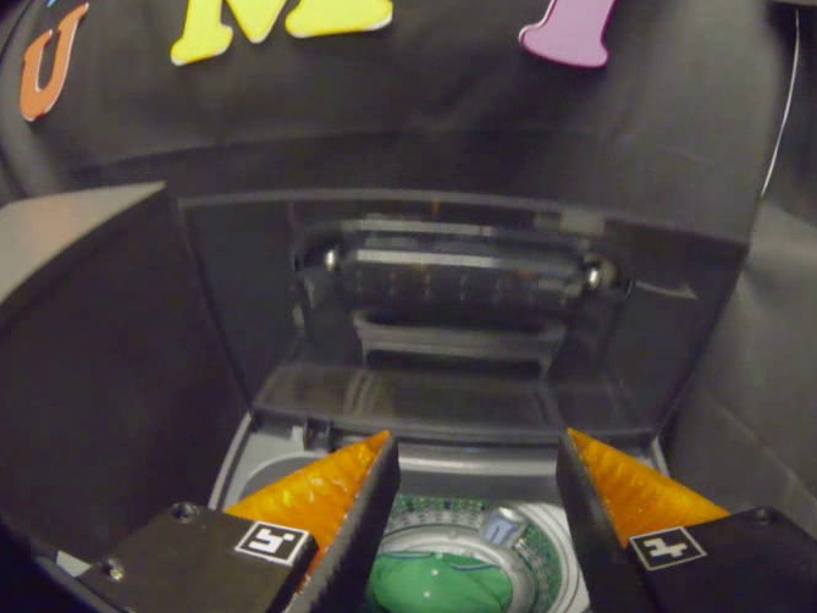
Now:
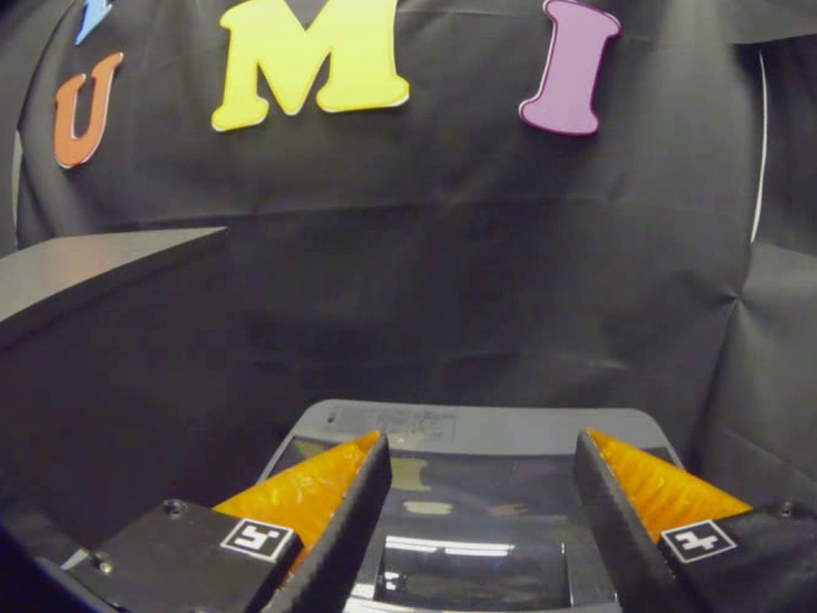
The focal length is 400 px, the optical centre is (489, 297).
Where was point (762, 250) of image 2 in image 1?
[769, 213]
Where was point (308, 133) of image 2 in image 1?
[276, 60]
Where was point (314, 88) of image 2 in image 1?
[283, 13]
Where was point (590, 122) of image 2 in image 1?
[599, 55]
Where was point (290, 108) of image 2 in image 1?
[255, 35]
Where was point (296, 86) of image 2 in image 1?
[263, 12]
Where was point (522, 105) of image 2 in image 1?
[523, 31]
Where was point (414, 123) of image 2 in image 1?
[397, 47]
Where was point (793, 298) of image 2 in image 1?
[793, 270]
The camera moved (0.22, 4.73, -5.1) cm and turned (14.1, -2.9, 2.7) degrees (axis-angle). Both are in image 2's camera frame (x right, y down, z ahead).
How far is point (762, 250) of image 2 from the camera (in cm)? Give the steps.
Match in image 1: (769, 213)
Lens distortion: too large to triangulate
Estimated depth ≈ 59.4 cm
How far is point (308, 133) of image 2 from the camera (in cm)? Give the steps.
Match in image 1: (276, 60)
Lens distortion: too large to triangulate
Estimated depth ≈ 55.5 cm
